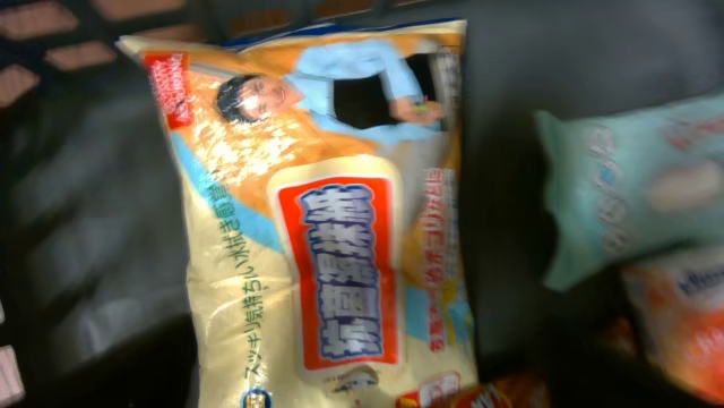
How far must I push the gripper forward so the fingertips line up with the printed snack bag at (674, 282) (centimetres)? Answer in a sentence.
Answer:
The forward offset of the printed snack bag at (674, 282) from the gripper's fingertips along the gripper's axis is 6.5 cm.
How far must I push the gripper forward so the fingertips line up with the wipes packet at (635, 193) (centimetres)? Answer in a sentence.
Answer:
The forward offset of the wipes packet at (635, 193) from the gripper's fingertips along the gripper's axis is 8.1 cm.
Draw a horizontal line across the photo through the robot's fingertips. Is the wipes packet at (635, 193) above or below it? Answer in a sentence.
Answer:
In the photo, the wipes packet at (635, 193) is above the robot's fingertips.
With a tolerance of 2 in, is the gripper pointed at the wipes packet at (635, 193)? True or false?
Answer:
false
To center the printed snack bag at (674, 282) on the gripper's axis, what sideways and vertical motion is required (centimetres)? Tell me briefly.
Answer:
You'd move 14.4 cm to the right and 3.5 cm down.
